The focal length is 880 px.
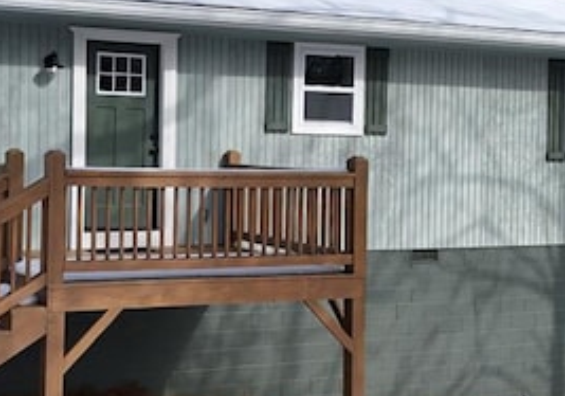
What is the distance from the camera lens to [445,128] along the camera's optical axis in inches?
381

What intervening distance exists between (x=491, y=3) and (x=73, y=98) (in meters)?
6.15

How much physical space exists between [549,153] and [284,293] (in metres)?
5.09

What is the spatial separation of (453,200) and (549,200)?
1284 mm

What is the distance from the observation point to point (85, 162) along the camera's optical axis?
7.79m

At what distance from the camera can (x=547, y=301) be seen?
34.7ft

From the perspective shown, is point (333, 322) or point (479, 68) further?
point (479, 68)

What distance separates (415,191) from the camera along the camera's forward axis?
9.54 metres

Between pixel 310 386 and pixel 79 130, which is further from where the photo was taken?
pixel 310 386

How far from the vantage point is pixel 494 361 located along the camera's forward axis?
33.7 ft

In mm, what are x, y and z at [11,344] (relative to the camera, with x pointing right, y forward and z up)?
(-1663, 5252, -903)

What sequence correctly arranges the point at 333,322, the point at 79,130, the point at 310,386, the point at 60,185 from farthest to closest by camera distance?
the point at 310,386 → the point at 79,130 → the point at 333,322 → the point at 60,185

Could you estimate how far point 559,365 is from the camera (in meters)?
10.8

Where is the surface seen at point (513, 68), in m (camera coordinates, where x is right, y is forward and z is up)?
(2.45, 10.01, 1.41)

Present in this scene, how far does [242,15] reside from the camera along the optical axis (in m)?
7.83

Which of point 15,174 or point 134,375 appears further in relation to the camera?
point 134,375

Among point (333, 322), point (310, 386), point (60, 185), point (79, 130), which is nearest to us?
point (60, 185)

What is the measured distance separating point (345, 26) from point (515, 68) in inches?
100.0

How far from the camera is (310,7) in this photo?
8.57 metres

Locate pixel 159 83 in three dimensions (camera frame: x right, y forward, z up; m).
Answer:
(-1.14, 8.07, 1.06)

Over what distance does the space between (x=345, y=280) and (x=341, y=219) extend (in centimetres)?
45

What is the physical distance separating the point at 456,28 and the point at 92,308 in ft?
16.4

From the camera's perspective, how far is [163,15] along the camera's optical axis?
7524mm
